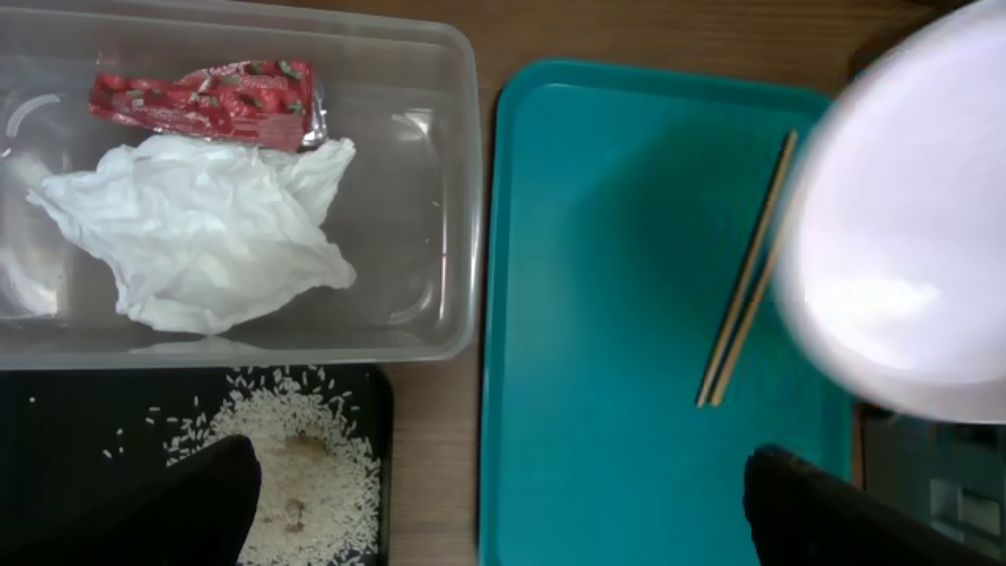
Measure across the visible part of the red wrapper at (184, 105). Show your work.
True size ≈ 13.3 cm
Opposite edges: (88, 105), (318, 105)
Apparent size = 318 - 88 = 230 px
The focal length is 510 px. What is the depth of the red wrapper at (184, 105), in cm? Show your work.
Depth = focal length * true size / apparent size = 510 * 13.3 / 230 = 29.5 cm
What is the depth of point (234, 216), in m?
0.326
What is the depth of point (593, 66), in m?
0.390
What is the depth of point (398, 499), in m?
0.370
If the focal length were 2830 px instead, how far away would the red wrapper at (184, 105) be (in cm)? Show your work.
Depth = focal length * true size / apparent size = 2830 * 13.3 / 230 = 163.6 cm
